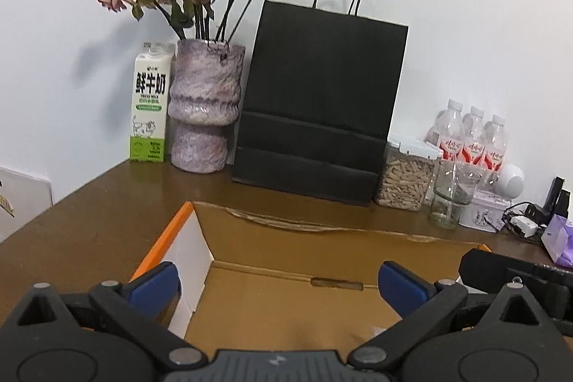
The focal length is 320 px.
What is the position of the vase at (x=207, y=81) in centimetres, measured from the camera along the axes x right, y down, z forward?

(-12.2, -18.0, 51.3)

